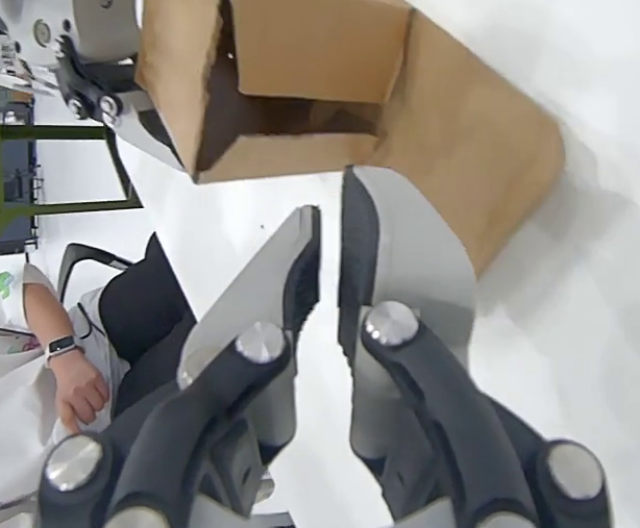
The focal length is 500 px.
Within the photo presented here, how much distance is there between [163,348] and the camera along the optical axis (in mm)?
851

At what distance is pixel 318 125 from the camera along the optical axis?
0.211 metres

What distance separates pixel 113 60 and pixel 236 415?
213 millimetres

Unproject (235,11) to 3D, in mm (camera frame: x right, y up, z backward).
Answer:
(-29, 81, -153)

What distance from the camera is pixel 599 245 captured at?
0.467ft

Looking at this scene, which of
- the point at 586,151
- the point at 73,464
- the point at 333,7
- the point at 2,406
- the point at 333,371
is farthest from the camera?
the point at 2,406

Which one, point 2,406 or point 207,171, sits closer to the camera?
point 207,171

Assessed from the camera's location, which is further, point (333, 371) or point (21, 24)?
point (333, 371)

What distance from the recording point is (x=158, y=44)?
203 millimetres

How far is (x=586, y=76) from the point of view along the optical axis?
135 mm

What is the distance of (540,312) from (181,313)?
80.2 cm

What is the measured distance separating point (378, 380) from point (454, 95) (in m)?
0.126

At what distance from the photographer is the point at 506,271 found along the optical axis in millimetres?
174

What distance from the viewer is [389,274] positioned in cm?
9.0

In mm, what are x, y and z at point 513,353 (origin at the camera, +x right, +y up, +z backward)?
(68, -32, -178)

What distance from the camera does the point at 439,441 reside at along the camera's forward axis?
2.87 inches

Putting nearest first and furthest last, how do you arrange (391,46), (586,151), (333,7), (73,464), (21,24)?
(73,464) < (586,151) < (333,7) < (391,46) < (21,24)

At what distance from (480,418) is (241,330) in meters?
0.043

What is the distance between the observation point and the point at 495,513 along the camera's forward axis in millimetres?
64

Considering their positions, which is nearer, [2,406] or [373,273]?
[373,273]

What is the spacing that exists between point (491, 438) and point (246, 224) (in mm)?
309

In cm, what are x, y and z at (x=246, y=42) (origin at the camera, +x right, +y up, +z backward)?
(-2.6, 7.4, -16.0)

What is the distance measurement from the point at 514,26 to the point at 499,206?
0.060 metres
